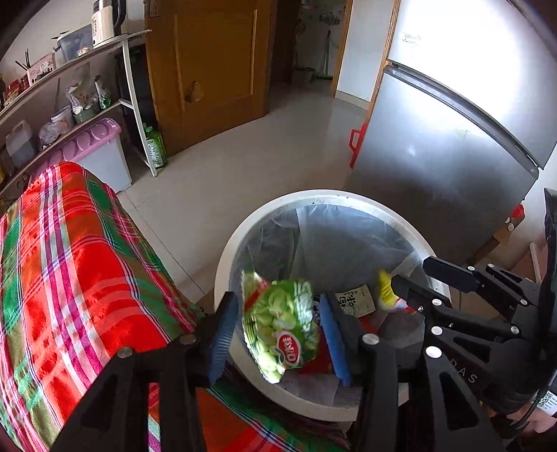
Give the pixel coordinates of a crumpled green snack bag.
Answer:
(281, 326)

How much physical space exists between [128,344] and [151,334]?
1.7 cm

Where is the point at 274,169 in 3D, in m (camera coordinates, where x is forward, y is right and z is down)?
(1.067, -0.018, -0.280)

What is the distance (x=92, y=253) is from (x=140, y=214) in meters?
0.808

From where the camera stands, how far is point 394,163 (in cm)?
52.7

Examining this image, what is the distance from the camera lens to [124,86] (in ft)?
2.350

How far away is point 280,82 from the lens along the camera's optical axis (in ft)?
7.476

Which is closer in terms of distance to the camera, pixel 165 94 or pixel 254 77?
pixel 165 94

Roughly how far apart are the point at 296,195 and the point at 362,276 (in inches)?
6.14

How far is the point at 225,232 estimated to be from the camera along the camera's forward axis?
31.70 inches

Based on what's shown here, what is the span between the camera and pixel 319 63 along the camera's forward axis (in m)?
2.581

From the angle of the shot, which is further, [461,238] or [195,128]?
[195,128]

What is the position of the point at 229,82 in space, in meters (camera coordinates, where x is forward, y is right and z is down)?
(1.058, -0.276, -0.834)

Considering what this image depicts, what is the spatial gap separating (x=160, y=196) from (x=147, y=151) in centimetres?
23.6

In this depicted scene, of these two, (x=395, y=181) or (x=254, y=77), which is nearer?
(x=395, y=181)

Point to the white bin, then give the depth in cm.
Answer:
(224, 280), 17.4 cm

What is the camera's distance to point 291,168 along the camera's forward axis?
108.9 centimetres

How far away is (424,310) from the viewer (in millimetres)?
114

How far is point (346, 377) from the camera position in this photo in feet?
0.198
